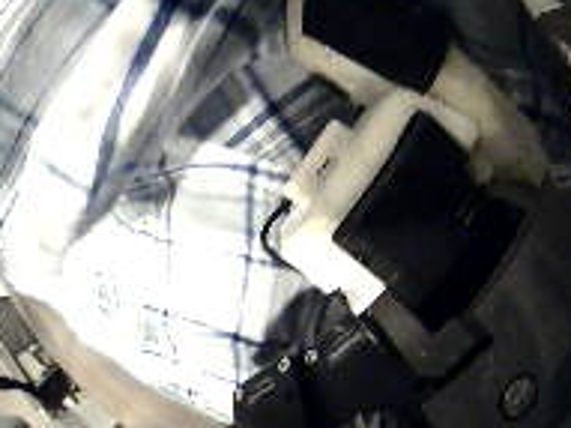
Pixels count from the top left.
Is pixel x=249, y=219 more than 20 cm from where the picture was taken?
Nope.
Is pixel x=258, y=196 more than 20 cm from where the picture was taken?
Nope.
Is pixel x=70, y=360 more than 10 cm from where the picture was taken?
Yep.
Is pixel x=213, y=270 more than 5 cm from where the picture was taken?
Yep.
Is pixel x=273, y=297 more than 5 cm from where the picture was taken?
Yep.
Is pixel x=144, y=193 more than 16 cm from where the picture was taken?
Nope.
